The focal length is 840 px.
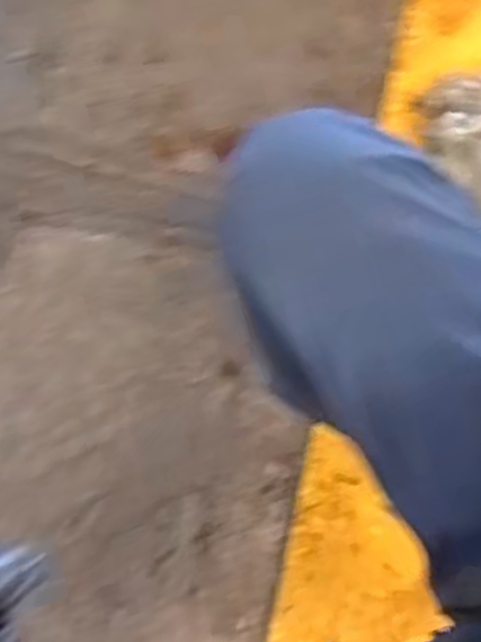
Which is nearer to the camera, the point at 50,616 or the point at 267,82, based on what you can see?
the point at 50,616

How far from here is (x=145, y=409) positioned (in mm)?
874

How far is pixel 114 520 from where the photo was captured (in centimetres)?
85.5

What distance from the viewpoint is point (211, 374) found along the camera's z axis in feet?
2.867

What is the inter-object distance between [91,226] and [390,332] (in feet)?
1.949

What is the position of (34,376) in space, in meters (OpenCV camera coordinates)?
(-0.203, 0.053, 0.890)

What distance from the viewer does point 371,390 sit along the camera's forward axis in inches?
16.20

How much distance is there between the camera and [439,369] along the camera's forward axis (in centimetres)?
39.3

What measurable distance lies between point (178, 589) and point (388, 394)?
501 millimetres

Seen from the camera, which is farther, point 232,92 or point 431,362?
point 232,92

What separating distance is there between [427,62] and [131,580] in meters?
0.636

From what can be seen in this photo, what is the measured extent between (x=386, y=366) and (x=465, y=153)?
563 mm

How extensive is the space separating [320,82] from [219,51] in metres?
0.136

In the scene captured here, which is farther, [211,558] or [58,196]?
[58,196]

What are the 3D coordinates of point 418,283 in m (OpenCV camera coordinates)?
(0.084, -0.018, 0.389)

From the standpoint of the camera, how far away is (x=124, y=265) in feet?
3.003

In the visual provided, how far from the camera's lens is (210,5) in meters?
1.037

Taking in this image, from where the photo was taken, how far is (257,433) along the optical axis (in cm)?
86.0

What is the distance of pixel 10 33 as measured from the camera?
3.312ft

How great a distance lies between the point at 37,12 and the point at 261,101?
0.957ft

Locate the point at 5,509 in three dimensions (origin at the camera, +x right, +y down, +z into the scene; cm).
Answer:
(-21.6, 17.3, 84.6)

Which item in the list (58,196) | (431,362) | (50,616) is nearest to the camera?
(431,362)

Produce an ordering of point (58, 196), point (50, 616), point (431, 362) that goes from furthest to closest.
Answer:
point (58, 196) → point (50, 616) → point (431, 362)
